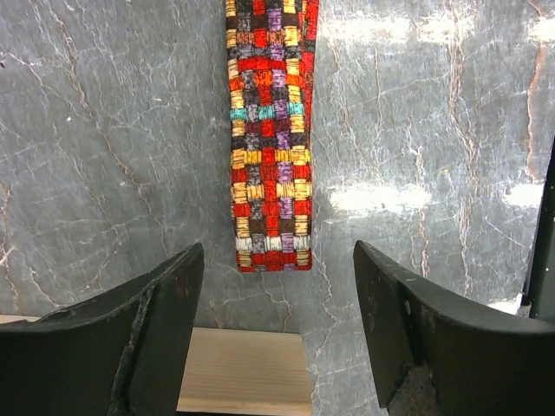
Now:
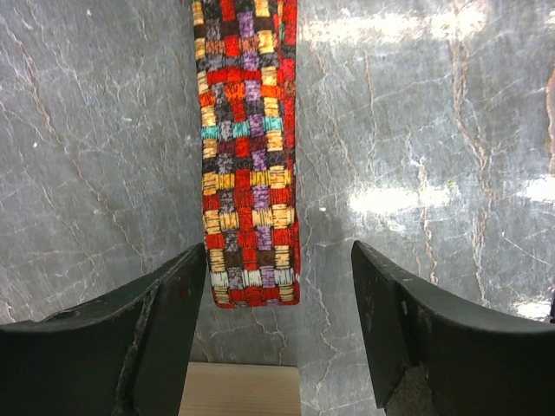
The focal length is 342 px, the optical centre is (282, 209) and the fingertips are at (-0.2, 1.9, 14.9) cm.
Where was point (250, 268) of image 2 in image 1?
[272, 234]
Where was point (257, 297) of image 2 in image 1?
[276, 261]
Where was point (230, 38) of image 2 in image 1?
[259, 30]
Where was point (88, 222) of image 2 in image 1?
[114, 193]
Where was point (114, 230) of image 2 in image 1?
[139, 201]
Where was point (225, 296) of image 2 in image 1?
[247, 260]
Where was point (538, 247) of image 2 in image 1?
[515, 230]
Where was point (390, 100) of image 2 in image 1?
[395, 94]
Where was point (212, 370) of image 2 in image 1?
[222, 337]
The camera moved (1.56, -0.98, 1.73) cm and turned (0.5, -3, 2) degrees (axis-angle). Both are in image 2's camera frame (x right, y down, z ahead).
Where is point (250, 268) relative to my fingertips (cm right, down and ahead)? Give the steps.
In image 1: (272, 234)
Lens distortion: small
With the camera's turn undone = (272, 234) rotated by (-0.5, 3, -2) degrees = (291, 237)
Disparity in x = 291 - 250 = 41 px
Pixels from centre = 291 - 282 = 9 px
Depth = (focal length * move right - pixels from centre * move ahead) / disparity = (342 * 1.56 - 9 * 1.73) / 41 = (533.52 - 15.57) / 41 = 517.95 / 41 = 12.6 cm
Right of the camera = (x - centre x) * depth / focal length = (250 - 282) * 12.6 / 342 = -1.2 cm
Down from the camera = (y - centre y) * depth / focal length = (268 - 209) * 12.6 / 342 = 2.2 cm
Offset = (right, down, depth) - fingertips = (-1.2, 2.2, 12.6) - (-0.2, 1.9, 14.9) = (-1.0, 0.3, -2.3) cm
Between the fingers? maybe
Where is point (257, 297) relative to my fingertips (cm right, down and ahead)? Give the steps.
In image 1: (276, 261)
Lens distortion: small
With the camera's turn undone = (276, 261) rotated by (-0.5, 3, -2) degrees = (296, 264)
Disparity in x = 296 - 257 = 39 px
Pixels from centre = 296 - 282 = 14 px
Depth = (focal length * move right - pixels from centre * move ahead) / disparity = (342 * 1.56 - 14 * 1.73) / 39 = (533.52 - 24.22) / 39 = 509.3 / 39 = 13.1 cm
Right of the camera = (x - centre x) * depth / focal length = (257 - 282) * 13.1 / 342 = -1.0 cm
Down from the camera = (y - centre y) * depth / focal length = (297 - 209) * 13.1 / 342 = 3.4 cm
Offset = (right, down, depth) - fingertips = (-1.0, 3.4, 13.1) - (-0.2, 1.9, 14.9) = (-0.8, 1.5, -1.8) cm
Between the fingers? yes
